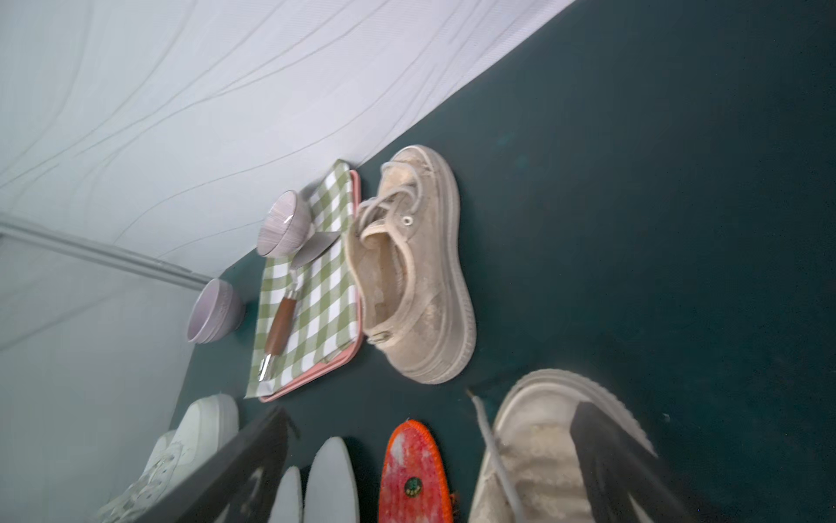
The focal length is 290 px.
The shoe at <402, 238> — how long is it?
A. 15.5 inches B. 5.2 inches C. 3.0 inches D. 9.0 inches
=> D
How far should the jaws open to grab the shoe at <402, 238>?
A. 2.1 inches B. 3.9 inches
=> B
